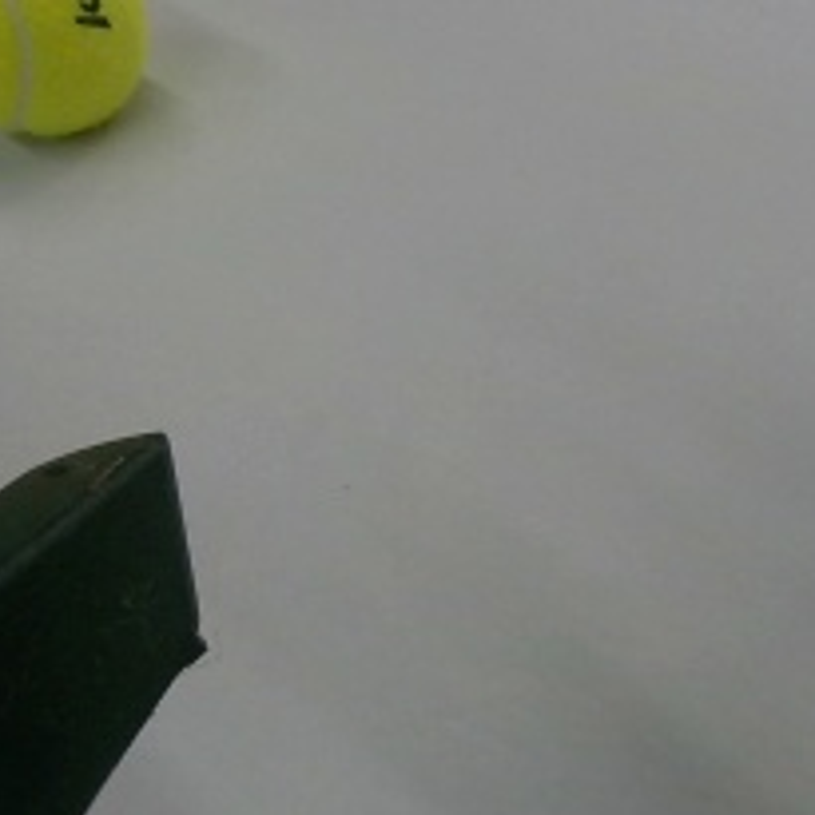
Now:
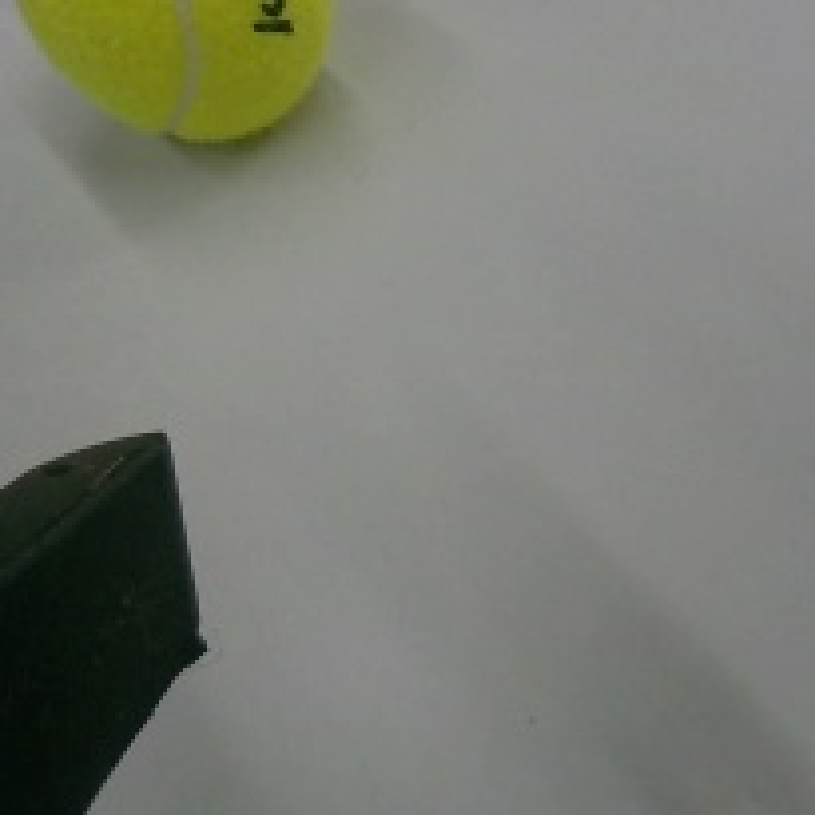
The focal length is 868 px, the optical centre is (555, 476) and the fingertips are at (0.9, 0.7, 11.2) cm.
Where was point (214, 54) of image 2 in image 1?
[44, 42]
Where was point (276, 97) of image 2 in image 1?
[106, 85]
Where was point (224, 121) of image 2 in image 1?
[63, 107]
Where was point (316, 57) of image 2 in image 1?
[135, 52]
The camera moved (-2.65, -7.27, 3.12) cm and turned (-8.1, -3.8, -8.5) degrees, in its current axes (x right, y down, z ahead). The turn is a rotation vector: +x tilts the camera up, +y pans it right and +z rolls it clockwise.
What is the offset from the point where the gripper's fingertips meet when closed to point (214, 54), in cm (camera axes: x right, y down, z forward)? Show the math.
Match in image 1: (44, 42)
Lens distortion: small
Without the rotation = (44, 42) rotated by (8.1, 3.8, 8.5) degrees = (158, -178)
Disparity in y = -178 - 54 = -232 px
Pixels from centre = -178 - 476 = -654 px
Depth = (focal length × move down - pixels from centre × move ahead) / disparity = (868 × (-7.27) - (-654) × 3.12) / (-232) = (-6310.36 - (-2040.48)) / (-232) = -4269.88 / (-232) = 18.4 cm
Right of the camera = (x - centre x) × depth / focal length = (214 - 555) × 18.4 / 868 = -7.2 cm
Down from the camera = (y - centre y) × depth / focal length = (54 - 476) × 18.4 / 868 = -8.9 cm
Offset = (right, down, depth) - fingertips = (-7.2, -8.9, 18.4) - (0.9, 0.7, 11.2) = (-8.1, -9.6, 7.2) cm
Would the fingertips close on that exact spot? no
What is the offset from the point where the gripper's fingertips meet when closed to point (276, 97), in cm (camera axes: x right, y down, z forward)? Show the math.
Match in image 1: (106, 85)
Lens distortion: small
Without the rotation = (106, 85) rotated by (8.1, 3.8, 8.5) degrees = (217, -122)
Disparity in y = -122 - 97 = -219 px
Pixels from centre = -122 - 476 = -598 px
Depth = (focal length × move down - pixels from centre × move ahead) / disparity = (868 × (-7.27) - (-598) × 3.12) / (-219) = (-6310.36 - (-1865.76)) / (-219) = -4444.6 / (-219) = 20.3 cm
Right of the camera = (x - centre x) × depth / focal length = (276 - 555) × 20.3 / 868 = -6.5 cm
Down from the camera = (y - centre y) × depth / focal length = (97 - 476) × 20.3 / 868 = -8.9 cm
Offset = (right, down, depth) - fingertips = (-6.5, -8.9, 20.3) - (0.9, 0.7, 11.2) = (-7.4, -9.6, 9.1) cm
Would the fingertips close on that exact spot? no
